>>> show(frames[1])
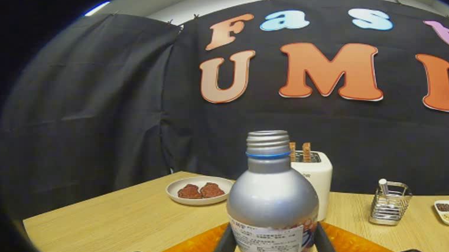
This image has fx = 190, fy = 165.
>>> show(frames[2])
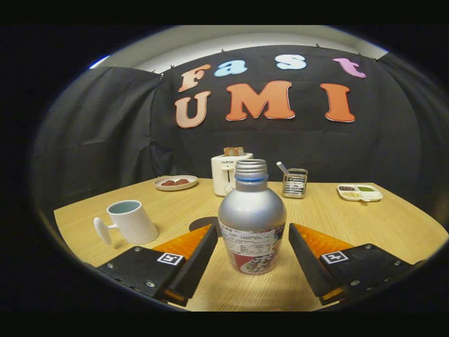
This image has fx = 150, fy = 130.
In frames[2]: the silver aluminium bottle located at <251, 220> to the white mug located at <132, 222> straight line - 21.3 centimetres
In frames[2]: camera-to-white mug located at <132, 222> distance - 21.4 centimetres
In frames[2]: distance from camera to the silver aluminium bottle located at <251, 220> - 12.2 centimetres
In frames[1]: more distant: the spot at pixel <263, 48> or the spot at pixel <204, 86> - the spot at pixel <204, 86>
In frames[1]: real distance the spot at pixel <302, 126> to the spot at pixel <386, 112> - 31.1 centimetres
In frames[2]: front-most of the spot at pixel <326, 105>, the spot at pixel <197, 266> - the spot at pixel <197, 266>
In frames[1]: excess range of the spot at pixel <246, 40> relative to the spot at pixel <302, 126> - 11.8 centimetres
